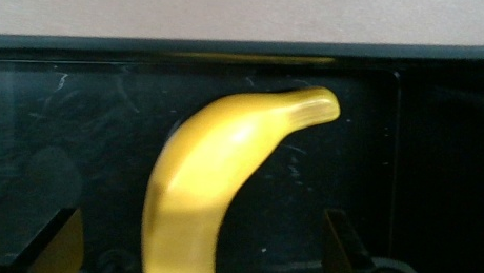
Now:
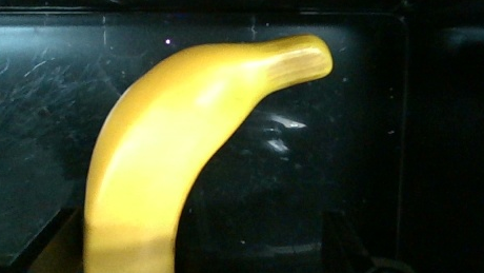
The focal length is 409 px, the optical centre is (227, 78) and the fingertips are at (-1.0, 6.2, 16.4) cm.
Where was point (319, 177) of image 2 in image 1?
[326, 198]
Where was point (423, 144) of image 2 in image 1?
[411, 175]
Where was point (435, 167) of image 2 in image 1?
[420, 193]
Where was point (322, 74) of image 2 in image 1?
[332, 118]
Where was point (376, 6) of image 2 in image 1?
[374, 65]
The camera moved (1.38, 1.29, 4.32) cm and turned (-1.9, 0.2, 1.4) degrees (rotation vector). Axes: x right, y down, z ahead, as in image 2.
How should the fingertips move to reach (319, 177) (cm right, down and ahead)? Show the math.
Same point in image 1: (326, 198)
Lens distortion: small
With the camera's turn undone = (326, 198) rotated by (1.9, -0.2, -1.4) degrees = (326, 181)
Shift in x = 326 - 319 = 7 px, too small to triangulate
Estimated depth ≈ 17.5 cm
Right of the camera = (x - centre x) * depth / focal length = (319 - 227) * 17.5 / 409 = 3.9 cm
Down from the camera = (y - centre y) * depth / focal length = (177 - 78) * 17.5 / 409 = 4.2 cm
From the fingertips = (right, down, depth) - fingertips = (3.9, 4.2, 17.5) - (-1.0, 6.2, 16.4) = (4.9, -2.0, 1.1) cm
Is that point where the fingertips would close? no
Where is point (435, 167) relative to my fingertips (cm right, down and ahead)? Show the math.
Same point in image 1: (420, 193)
Lens distortion: small, but the shift is too small to rely on once the turn is undone
Estimated depth ≈ 15.7 cm
Right of the camera = (x - centre x) * depth / focal length = (435 - 227) * 15.7 / 409 = 8.0 cm
Down from the camera = (y - centre y) * depth / focal length = (167 - 78) * 15.7 / 409 = 3.4 cm
From the fingertips = (right, down, depth) - fingertips = (8.0, 3.4, 15.7) - (-1.0, 6.2, 16.4) = (9.0, -2.8, -0.7) cm
Is that point where the fingertips would close? no
